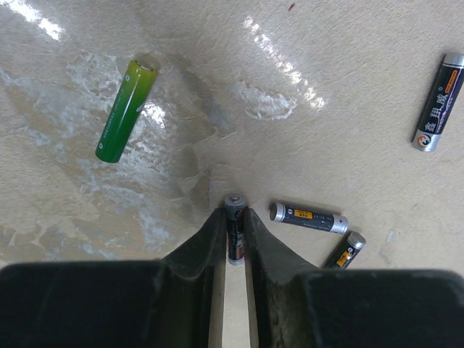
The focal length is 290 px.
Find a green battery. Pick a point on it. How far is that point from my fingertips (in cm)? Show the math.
Where the fingertips would meet: at (235, 212), depth: about 14.9 cm
Green battery: at (139, 76), depth: about 10.4 cm
Ahead = object depth - fingertip depth = 10.4 - 14.9 = -4.5 cm
Right of the fingertips: about -3.5 cm
Down from the fingertips: about -5.5 cm
Straight-line distance = sqrt(ahead^2 + right^2 + down^2) = sqrt((-4.5)^2 + (-3.5)^2 + (-5.5)^2) = 7.9 cm
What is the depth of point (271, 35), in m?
0.109
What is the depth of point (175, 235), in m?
0.156
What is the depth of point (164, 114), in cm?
12.1
